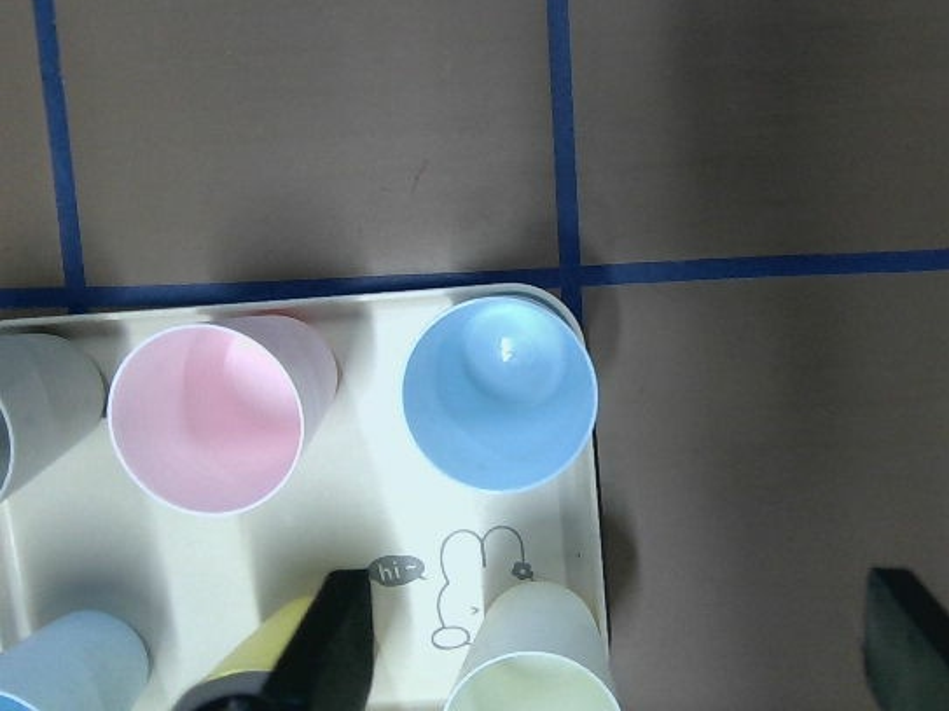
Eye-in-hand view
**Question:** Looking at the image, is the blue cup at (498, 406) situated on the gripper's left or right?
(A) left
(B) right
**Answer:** A

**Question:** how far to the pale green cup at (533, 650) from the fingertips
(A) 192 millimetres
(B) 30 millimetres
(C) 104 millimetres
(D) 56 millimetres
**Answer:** A

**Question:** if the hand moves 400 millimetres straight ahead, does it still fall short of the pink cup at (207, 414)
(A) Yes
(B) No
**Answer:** B

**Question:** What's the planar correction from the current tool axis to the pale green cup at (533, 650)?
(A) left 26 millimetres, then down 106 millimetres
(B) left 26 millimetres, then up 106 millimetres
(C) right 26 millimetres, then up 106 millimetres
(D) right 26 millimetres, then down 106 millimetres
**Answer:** A

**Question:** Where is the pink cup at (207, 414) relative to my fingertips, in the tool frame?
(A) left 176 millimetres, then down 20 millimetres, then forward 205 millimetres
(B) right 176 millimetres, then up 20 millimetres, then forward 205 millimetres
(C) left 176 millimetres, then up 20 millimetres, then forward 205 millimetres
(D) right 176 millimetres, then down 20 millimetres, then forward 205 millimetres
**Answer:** A

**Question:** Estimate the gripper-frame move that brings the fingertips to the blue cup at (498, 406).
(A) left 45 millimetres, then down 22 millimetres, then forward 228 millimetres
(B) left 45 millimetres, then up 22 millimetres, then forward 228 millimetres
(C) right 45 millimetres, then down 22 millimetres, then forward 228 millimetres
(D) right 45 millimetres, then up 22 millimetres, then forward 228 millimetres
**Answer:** A

